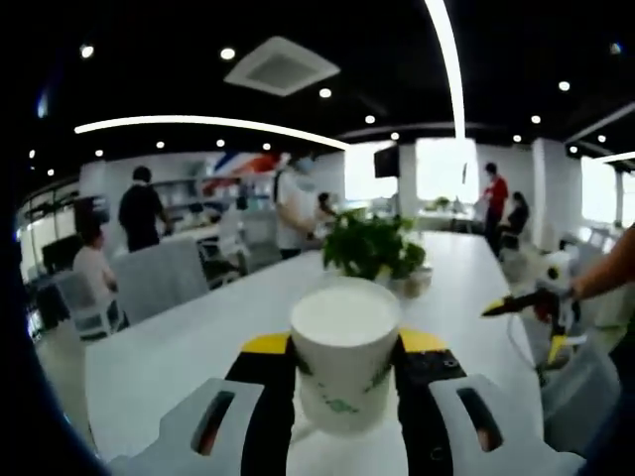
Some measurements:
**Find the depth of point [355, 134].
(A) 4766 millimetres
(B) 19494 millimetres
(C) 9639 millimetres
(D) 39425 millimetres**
A

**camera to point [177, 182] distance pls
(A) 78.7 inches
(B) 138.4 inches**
B

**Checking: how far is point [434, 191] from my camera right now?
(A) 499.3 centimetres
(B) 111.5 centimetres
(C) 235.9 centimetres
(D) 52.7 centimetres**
A

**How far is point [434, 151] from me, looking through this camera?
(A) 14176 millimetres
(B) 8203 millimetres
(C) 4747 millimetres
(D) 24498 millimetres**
C

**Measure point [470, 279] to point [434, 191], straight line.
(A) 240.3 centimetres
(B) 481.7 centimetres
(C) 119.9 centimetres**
B

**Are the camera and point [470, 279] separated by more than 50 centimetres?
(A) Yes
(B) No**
A

